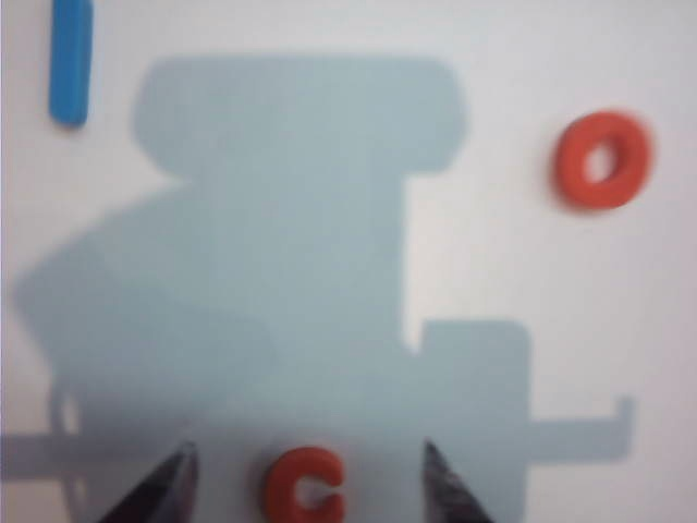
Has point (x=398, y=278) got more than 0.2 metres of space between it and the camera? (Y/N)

N

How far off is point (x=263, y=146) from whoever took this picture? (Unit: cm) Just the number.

13.0

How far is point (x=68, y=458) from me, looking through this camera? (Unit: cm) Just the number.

13.6

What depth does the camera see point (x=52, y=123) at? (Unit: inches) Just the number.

5.0

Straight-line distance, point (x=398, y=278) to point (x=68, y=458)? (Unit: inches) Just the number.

4.1

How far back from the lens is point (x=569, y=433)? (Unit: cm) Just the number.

14.4

